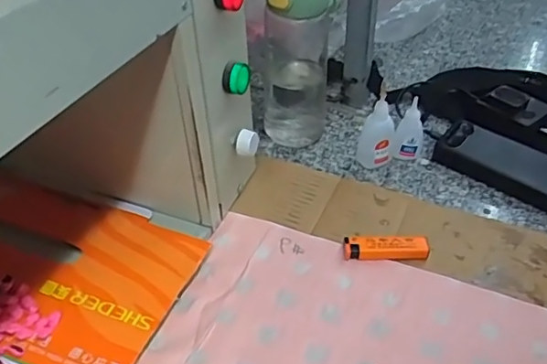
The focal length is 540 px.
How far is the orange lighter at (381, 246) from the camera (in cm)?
52.9
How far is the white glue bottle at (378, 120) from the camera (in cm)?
62.4
